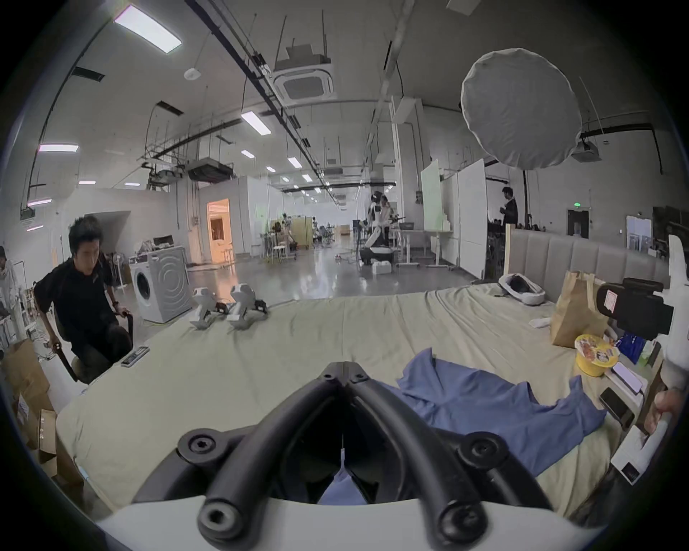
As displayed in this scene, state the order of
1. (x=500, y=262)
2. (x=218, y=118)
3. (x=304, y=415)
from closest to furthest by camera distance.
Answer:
(x=304, y=415), (x=500, y=262), (x=218, y=118)

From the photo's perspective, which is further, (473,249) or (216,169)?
(216,169)

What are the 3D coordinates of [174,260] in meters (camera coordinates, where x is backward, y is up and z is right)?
(-1.928, 0.202, -2.066)

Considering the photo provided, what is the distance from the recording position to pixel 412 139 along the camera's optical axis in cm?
517.3

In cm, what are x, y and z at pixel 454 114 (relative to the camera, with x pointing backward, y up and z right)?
(-494.5, 570.0, 385.9)

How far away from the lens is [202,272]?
5.06 meters

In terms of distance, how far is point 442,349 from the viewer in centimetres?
56.1

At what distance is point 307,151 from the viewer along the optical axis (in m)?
6.67

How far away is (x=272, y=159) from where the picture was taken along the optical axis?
650.6 cm

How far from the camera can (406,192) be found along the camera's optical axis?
18.157 ft

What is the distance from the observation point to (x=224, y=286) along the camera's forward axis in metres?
3.62

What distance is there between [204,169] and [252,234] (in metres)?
2.81

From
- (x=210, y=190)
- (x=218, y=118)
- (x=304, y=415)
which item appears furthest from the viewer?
(x=210, y=190)

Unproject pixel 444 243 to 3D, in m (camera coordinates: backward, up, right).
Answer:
(-4.037, 0.722, 2.171)

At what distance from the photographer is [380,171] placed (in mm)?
6777

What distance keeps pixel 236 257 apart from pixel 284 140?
444.8 centimetres

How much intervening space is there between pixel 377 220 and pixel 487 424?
13.493 feet

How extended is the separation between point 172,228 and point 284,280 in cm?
529.4

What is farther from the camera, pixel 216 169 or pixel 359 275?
pixel 216 169

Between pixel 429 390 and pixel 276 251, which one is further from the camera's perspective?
pixel 276 251

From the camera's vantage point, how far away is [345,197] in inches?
278.85

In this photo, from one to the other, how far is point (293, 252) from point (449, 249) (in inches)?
185.58

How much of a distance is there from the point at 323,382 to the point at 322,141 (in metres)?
8.16
